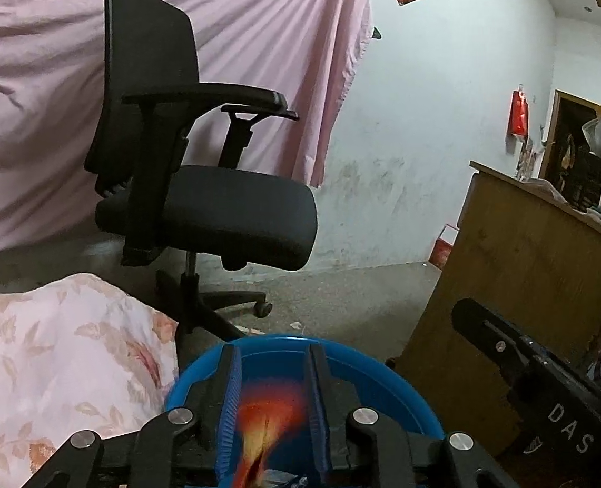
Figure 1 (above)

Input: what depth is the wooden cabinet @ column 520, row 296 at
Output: 0.548 meters
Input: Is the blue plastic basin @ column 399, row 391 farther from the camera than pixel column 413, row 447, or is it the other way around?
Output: the blue plastic basin @ column 399, row 391
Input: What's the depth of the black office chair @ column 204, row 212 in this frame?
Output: 0.510 meters
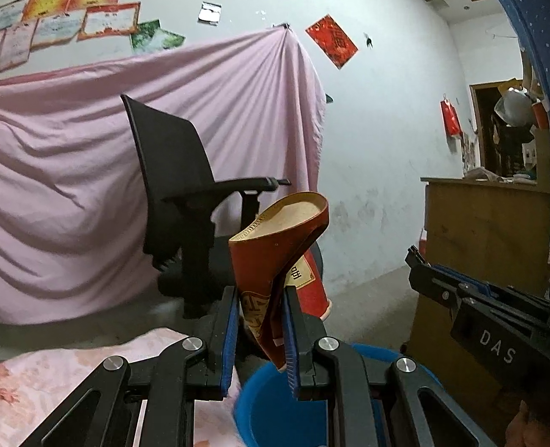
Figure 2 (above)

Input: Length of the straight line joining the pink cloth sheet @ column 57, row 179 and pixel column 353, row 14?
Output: 2.090 meters
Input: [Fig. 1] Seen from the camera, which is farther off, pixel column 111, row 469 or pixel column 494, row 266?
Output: pixel column 494, row 266
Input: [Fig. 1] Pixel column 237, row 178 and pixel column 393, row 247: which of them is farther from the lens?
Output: pixel column 393, row 247
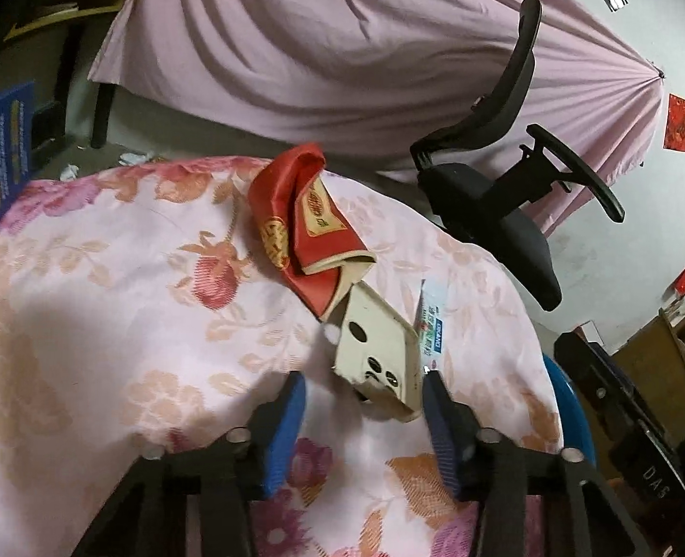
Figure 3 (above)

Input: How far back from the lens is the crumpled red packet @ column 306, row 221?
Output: 0.162 meters
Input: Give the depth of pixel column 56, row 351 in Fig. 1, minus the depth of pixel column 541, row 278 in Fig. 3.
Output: -0.329 meters
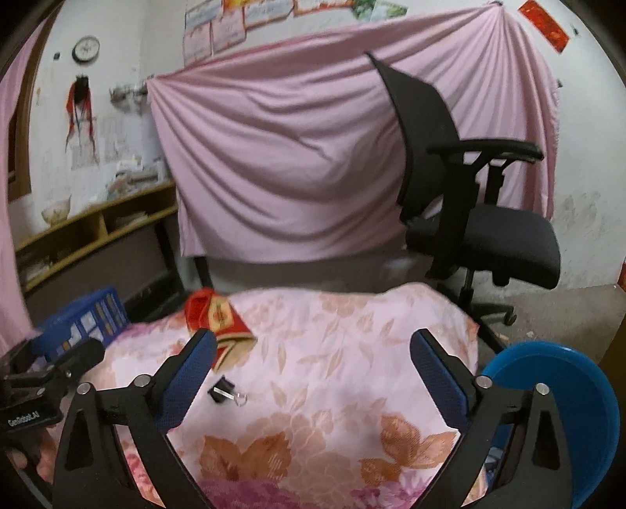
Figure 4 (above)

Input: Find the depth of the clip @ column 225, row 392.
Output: 0.187 meters
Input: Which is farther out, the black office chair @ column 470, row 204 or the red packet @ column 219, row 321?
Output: the black office chair
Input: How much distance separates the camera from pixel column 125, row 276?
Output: 1.064 meters
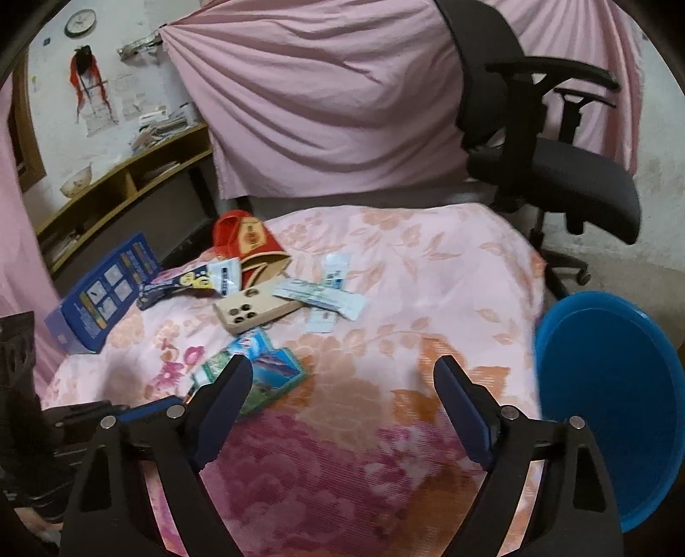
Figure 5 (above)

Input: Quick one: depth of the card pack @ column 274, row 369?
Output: 0.155 meters
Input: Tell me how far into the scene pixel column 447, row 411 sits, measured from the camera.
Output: 0.092 meters
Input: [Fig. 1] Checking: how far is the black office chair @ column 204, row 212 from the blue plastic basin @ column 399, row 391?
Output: 0.391 meters
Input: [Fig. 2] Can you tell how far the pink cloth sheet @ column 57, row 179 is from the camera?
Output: 0.695 meters
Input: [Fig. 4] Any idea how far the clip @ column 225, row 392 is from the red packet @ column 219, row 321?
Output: 0.092 meters
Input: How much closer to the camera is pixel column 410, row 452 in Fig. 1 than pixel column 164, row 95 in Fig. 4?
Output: 0.794 meters
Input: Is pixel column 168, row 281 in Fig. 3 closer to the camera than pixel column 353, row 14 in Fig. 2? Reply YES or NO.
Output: YES
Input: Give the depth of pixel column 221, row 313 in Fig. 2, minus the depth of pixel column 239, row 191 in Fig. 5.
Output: -1.069 meters
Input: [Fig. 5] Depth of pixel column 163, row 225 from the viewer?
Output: 1.147 meters
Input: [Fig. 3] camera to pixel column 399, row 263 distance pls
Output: 0.213 meters
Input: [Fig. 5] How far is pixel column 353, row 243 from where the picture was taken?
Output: 0.245 meters
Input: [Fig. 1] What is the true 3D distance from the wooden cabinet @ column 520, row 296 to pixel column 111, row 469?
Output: 0.705 meters
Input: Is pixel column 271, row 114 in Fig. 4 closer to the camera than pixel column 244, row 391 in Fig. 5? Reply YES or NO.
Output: NO
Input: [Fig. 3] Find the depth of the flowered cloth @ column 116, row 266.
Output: 0.106 meters
